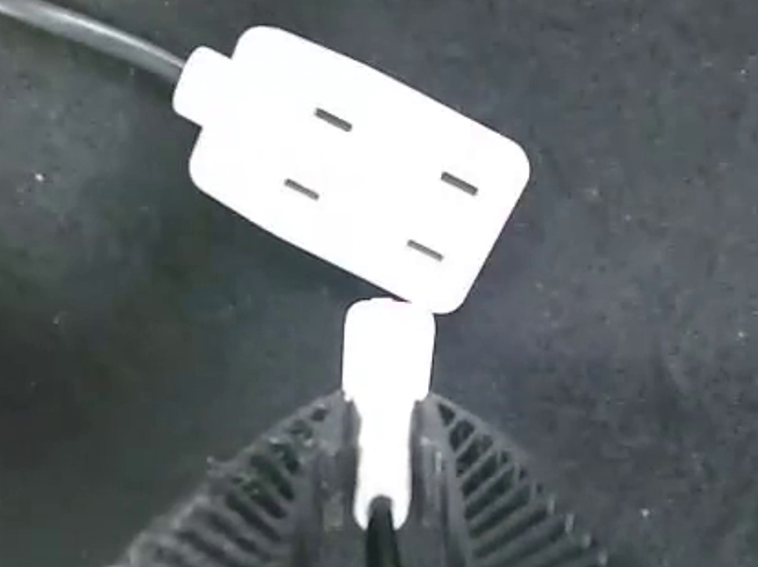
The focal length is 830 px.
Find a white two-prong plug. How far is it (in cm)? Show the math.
Pixel: (387, 388)
Endpoints: (376, 497), (392, 300)
Apparent size = sqrt((392 - 376)^2 + (497 - 300)^2) = 198 px
Physical size ≈ 3.2 cm
Depth = focal length * physical size / apparent size = 830 * 3.2 / 198 = 13.4 cm
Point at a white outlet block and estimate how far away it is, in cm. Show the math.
Pixel: (346, 178)
Endpoints: (180, 80), (496, 238)
Apparent size = sqrt((496 - 180)^2 + (238 - 80)^2) = 353 px
Physical size ≈ 5.8 cm
Depth = focal length * physical size / apparent size = 830 * 5.8 / 353 = 13.6 cm
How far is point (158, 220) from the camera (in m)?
0.15
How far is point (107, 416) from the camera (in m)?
0.16
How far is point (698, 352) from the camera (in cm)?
15.6
